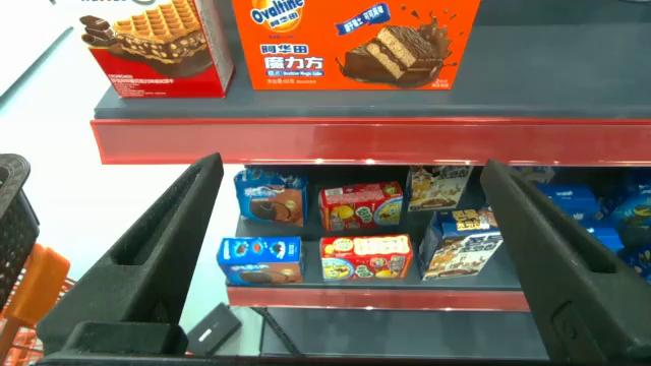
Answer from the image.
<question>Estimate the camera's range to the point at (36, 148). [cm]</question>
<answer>Approx. 146 centimeters</answer>
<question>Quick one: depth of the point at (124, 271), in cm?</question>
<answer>Approx. 8 centimeters</answer>
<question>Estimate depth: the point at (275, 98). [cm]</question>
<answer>Approx. 29 centimeters</answer>
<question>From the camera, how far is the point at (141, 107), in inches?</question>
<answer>Approx. 11 inches</answer>
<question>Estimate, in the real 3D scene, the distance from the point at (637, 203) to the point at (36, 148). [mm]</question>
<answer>Approx. 2019 millimeters</answer>
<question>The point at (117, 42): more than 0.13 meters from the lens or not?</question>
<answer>Yes</answer>
